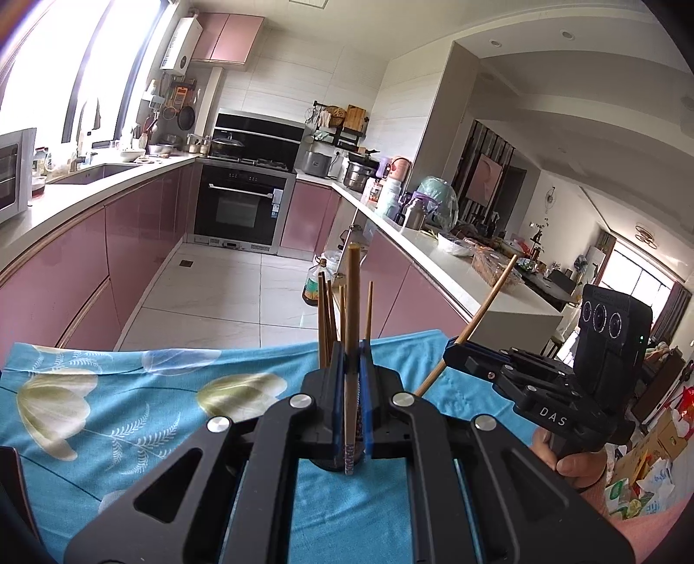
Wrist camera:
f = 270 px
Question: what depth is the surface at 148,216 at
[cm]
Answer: 115.8

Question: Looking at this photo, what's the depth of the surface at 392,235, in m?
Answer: 1.207

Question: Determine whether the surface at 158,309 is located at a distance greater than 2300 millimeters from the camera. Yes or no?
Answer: no

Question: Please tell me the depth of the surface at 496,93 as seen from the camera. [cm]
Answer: 204.1

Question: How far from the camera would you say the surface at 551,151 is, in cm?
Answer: 268.3

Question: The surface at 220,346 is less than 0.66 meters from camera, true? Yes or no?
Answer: no

